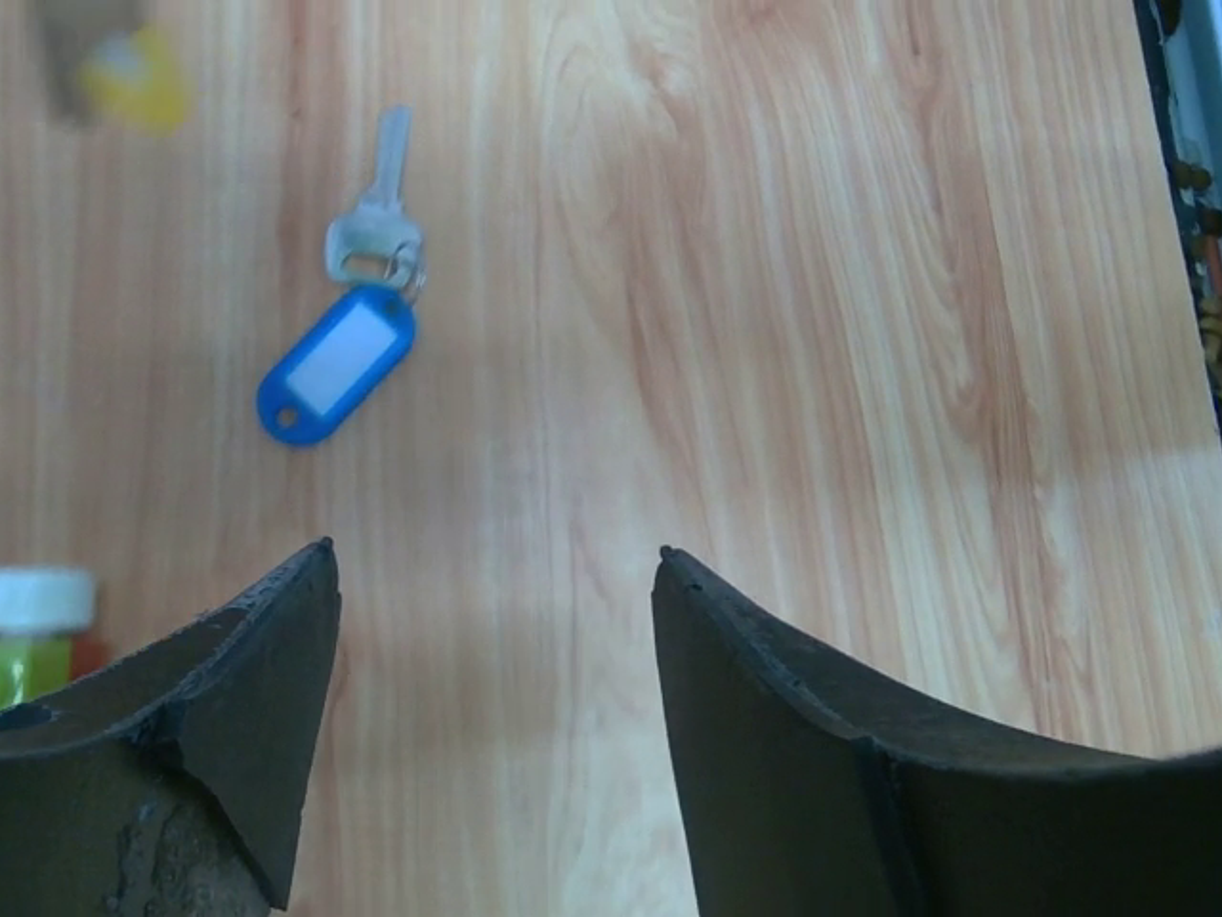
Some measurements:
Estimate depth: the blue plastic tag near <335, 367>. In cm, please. 21.2 cm.
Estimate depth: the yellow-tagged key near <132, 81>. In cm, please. 22.4 cm.
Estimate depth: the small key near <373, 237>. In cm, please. 22.0 cm.
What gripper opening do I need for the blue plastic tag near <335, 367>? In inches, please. 0.9 in.
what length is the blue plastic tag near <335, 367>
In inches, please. 1.9 in.
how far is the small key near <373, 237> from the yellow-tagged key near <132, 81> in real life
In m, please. 0.080 m.
